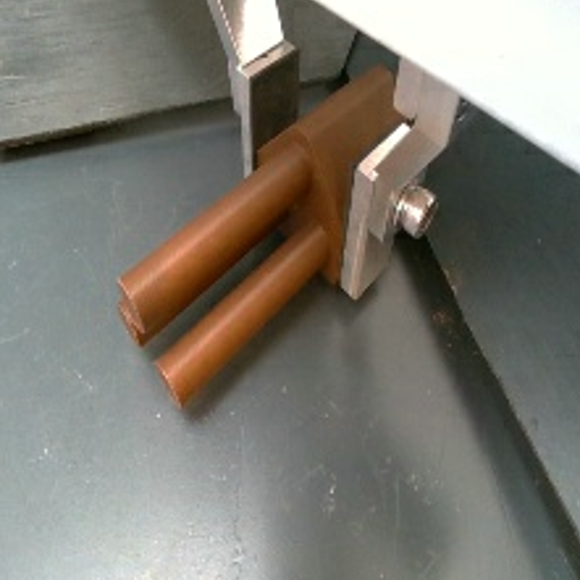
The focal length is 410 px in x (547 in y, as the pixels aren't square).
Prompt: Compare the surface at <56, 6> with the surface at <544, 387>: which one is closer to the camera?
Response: the surface at <544, 387>

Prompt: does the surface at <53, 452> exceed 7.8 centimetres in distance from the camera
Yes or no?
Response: yes

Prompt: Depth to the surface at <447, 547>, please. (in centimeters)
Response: 11 centimetres

